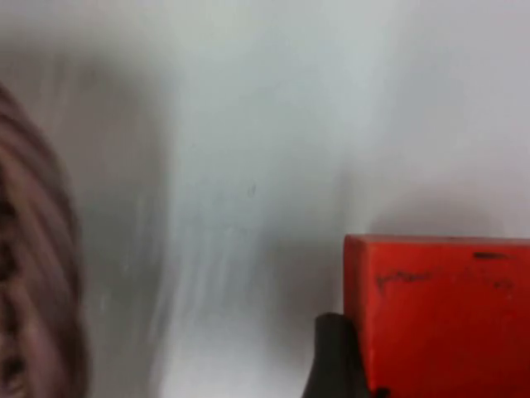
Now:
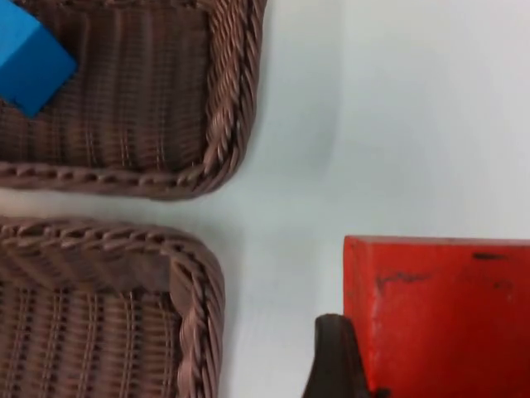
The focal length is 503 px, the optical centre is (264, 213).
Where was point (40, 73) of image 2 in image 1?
out of view
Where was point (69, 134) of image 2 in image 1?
out of view
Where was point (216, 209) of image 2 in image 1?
[112, 35]
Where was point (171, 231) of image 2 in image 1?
out of view
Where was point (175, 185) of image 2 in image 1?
out of view
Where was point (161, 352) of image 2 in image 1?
out of view
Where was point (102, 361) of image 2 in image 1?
out of view
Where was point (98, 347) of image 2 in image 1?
out of view
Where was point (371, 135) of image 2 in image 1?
out of view
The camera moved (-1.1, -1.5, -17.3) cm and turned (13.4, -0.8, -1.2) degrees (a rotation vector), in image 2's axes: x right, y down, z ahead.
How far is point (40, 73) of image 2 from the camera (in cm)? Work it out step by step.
Same point in image 1: out of view, so can't triangulate
Estimated depth ≈ 32.0 cm
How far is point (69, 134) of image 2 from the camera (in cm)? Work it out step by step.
Same point in image 1: out of view, so can't triangulate
Estimated depth ≈ 33.8 cm
